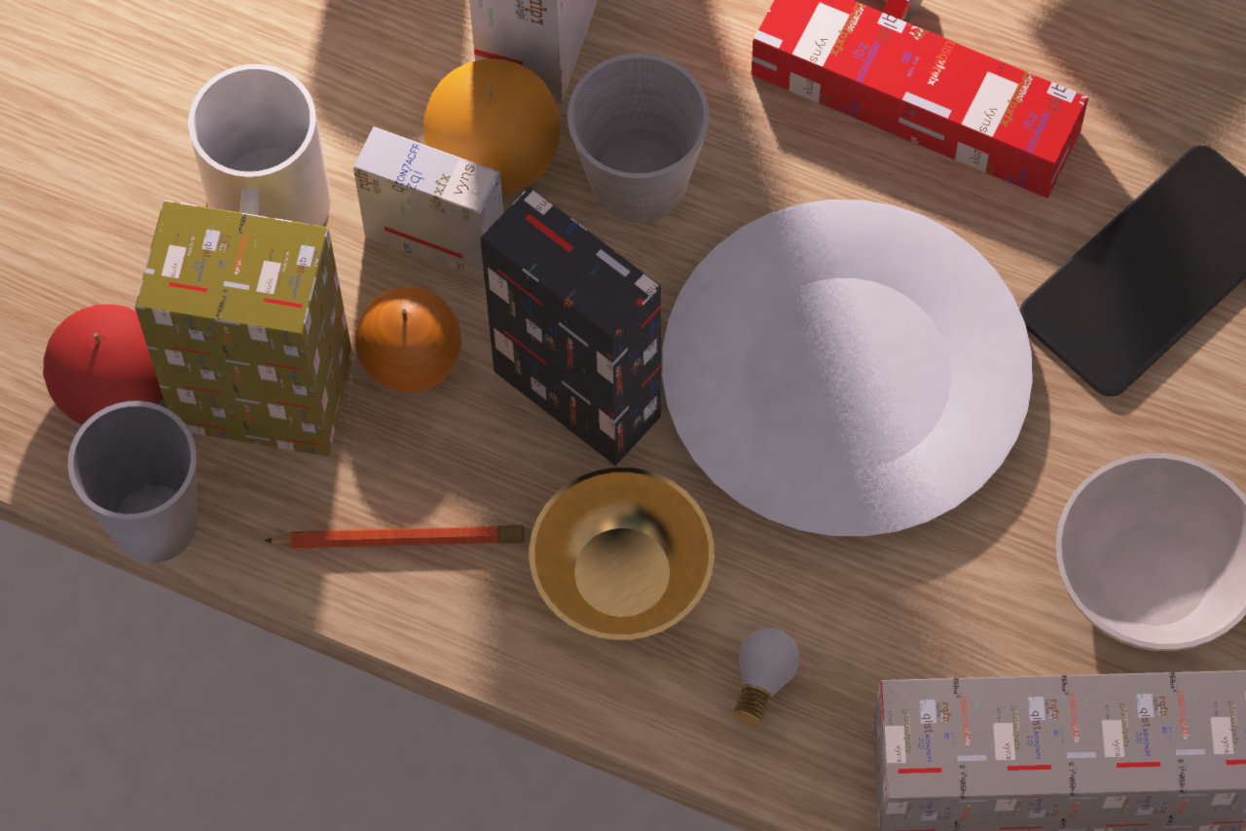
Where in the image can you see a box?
(246, 326)

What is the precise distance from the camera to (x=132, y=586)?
8.929 feet

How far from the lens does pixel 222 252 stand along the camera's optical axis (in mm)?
1850

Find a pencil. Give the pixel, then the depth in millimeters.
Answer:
[401, 536], 1951 millimeters

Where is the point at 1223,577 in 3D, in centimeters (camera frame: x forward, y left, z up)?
(193.6, -33.0, -8.9)

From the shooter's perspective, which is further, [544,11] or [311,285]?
[544,11]

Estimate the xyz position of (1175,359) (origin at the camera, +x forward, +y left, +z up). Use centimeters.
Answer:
(200.0, -31.4, 3.2)

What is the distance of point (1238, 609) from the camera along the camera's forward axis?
1.907m

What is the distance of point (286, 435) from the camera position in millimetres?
1963

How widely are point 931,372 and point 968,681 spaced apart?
22.1 centimetres

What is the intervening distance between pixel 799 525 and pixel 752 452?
0.173ft

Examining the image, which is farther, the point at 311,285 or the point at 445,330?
the point at 445,330

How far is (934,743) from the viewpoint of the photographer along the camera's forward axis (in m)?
1.832

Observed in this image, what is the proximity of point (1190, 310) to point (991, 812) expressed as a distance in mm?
337

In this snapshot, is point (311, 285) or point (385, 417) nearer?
point (311, 285)

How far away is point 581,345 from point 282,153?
11.24 inches

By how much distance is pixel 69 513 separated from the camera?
1.969 m

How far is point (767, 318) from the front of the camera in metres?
2.008

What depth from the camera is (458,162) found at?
195.7 cm
